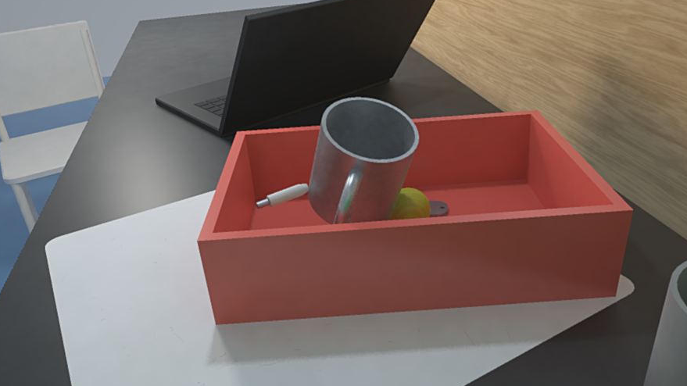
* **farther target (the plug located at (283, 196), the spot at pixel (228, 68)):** The spot at pixel (228, 68)
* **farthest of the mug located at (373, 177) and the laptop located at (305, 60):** The laptop
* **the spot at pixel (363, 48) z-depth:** 78.7 cm
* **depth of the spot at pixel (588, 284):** 41.6 cm
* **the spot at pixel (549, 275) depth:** 41.1 cm
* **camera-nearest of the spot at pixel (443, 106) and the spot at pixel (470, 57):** The spot at pixel (443, 106)
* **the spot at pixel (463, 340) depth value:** 39.3 cm
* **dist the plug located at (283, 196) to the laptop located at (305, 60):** 30.6 cm
